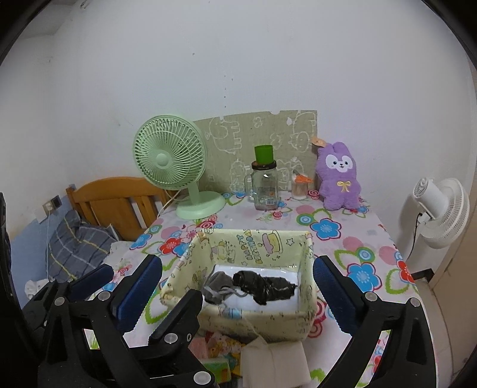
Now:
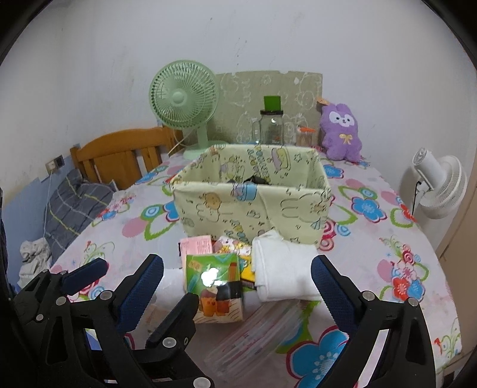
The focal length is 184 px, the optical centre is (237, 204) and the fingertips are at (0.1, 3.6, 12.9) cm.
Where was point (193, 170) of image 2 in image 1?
[181, 271]
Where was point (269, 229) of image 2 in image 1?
[257, 335]
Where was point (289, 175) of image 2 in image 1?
[282, 258]
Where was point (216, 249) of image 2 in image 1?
[210, 347]
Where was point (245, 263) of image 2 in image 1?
[236, 362]
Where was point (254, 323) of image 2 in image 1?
out of view
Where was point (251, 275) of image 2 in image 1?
[240, 375]
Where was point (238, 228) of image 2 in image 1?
[230, 330]
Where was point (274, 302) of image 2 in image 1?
out of view
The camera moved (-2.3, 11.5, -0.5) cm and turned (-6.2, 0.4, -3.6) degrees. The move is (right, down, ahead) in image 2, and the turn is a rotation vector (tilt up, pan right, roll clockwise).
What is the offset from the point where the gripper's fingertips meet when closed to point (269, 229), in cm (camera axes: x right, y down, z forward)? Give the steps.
In image 1: (257, 335)
Lens distortion: too large to triangulate
Depth: about 21.7 cm
Right of the camera = (x - centre x) * depth / focal length = (269 - 237) * 21.7 / 184 = 3.8 cm
Down from the camera = (y - centre y) * depth / focal length = (229 - 204) * 21.7 / 184 = 2.9 cm
Offset = (right, down, depth) - fingertips = (3.8, 2.9, 21.7) - (0.1, 3.6, 12.9) = (3.7, -0.7, 8.8) cm
Between the fingers? no
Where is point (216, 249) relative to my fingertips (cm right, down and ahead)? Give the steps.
In image 1: (210, 347)
Lens distortion: too large to triangulate
Depth: about 22.1 cm
Right of the camera: about -2.6 cm
Down from the camera: about 5.6 cm
Offset = (right, down, depth) - fingertips = (-2.6, 5.6, 22.1) - (0.1, 3.6, 12.9) = (-2.7, 2.0, 9.2) cm
Between the fingers? no
